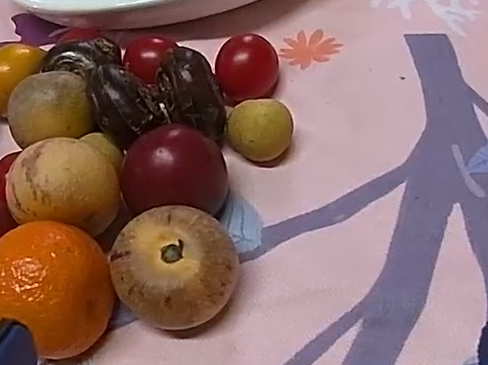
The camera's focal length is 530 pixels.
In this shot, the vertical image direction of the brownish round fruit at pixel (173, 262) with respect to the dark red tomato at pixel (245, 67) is down.
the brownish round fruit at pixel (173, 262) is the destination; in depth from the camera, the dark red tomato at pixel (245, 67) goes closer
